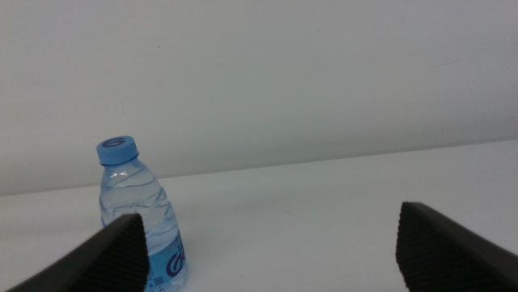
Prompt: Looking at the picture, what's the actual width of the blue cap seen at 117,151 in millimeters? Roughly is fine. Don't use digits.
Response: thirty-two millimetres

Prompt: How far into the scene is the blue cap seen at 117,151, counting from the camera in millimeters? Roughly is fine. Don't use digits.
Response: three hundred twenty-five millimetres

